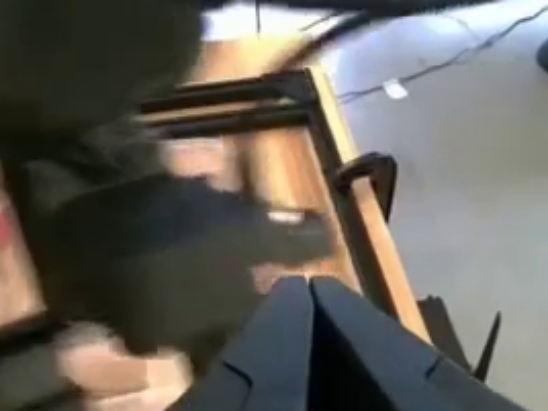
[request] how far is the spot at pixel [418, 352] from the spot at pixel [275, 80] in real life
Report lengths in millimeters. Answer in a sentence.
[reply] Measured point to point, the spot at pixel [275, 80] and the spot at pixel [418, 352] are 751 mm apart.
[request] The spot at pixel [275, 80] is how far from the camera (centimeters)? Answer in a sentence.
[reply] The spot at pixel [275, 80] has a depth from the camera of 80.9 cm.
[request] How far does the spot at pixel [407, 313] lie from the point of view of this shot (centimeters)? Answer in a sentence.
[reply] The spot at pixel [407, 313] sits 60.4 cm from the camera.
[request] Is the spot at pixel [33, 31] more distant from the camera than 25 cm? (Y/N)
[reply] N
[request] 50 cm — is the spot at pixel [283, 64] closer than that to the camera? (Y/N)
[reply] N
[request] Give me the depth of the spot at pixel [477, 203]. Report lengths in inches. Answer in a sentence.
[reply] The camera is separated from the spot at pixel [477, 203] by 72.3 in.
